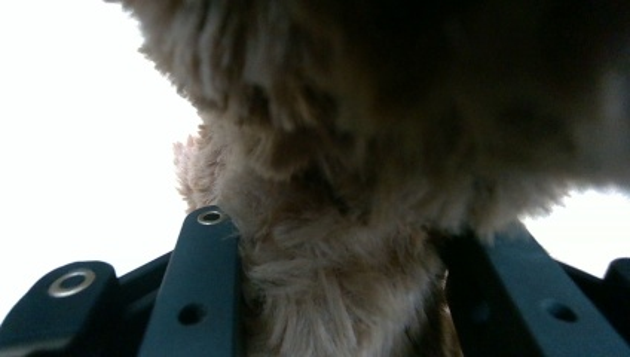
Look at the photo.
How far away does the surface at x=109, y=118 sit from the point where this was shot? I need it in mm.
243 mm
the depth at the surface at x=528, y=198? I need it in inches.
2.4 in
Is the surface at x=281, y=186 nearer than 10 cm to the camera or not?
yes
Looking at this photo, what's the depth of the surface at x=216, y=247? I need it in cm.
6.8 cm
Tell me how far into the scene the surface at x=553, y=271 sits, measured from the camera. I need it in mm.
60 mm
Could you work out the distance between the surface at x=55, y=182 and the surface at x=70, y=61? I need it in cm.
13.6 cm
